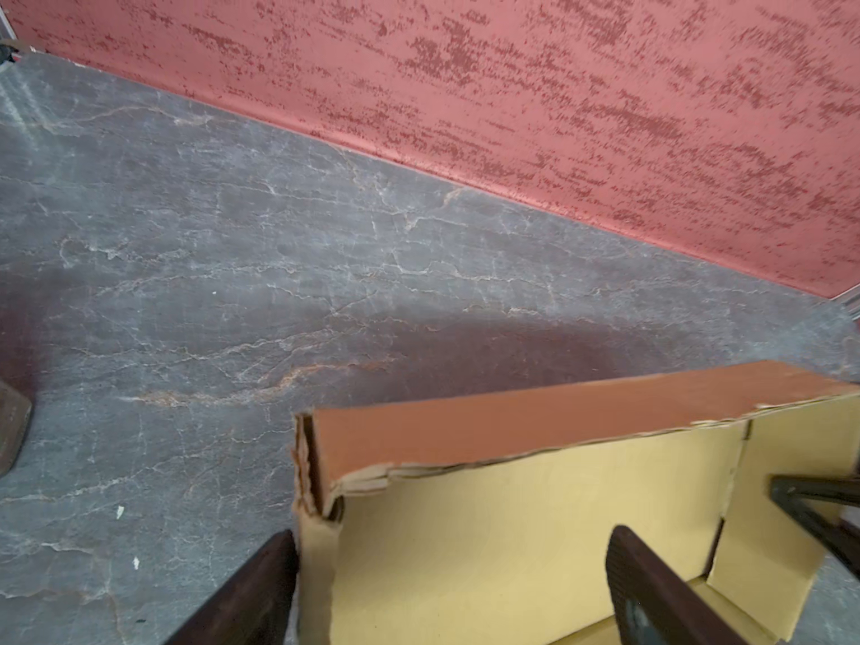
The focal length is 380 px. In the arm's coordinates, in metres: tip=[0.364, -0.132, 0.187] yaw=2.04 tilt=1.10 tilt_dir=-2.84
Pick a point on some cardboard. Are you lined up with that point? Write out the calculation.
Cardboard: pixel (419, 592)
Spot straight below the gripper: (389, 577)
Error right in the image ≈ 0.016 m
Error up in the image ≈ -0.005 m
Image right, in the arm's axes = (cos(yaw), sin(yaw)) = (cos(2.04), sin(2.04)) = (-0.452, 0.892)
Image up, in the arm's axes = (-sin(yaw), cos(yaw)) = (-0.892, -0.452)
Move = error right × image right + error up × image up = 0.016 × (-0.452, 0.892) + (-0.005) × (-0.892, -0.452) = (-0.003, 0.017) m
New position = tip + move = (0.364, -0.132) + (-0.003, 0.017) = (0.361, -0.115) m
Distance to move = √((-0.003)² + 0.017²) = 0.017 m
Lined up (within 0.02 m)? 0.017 < 0.02, so yes
